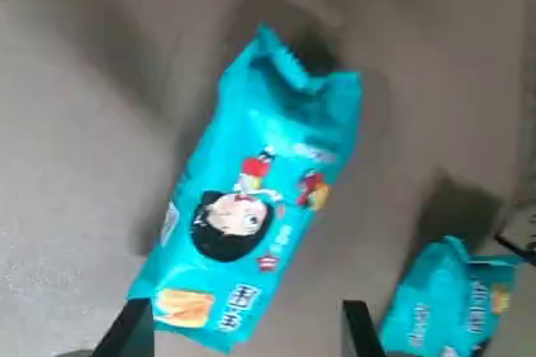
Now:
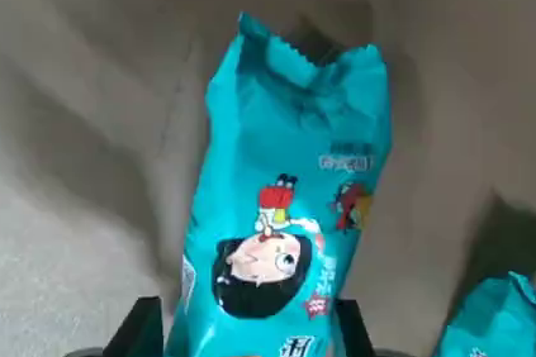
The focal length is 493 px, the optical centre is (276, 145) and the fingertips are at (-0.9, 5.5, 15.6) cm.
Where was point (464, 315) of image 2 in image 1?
[412, 275]
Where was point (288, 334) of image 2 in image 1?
[239, 282]
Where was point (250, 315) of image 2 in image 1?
[213, 257]
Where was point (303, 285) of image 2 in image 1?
[260, 243]
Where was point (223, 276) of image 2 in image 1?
[200, 219]
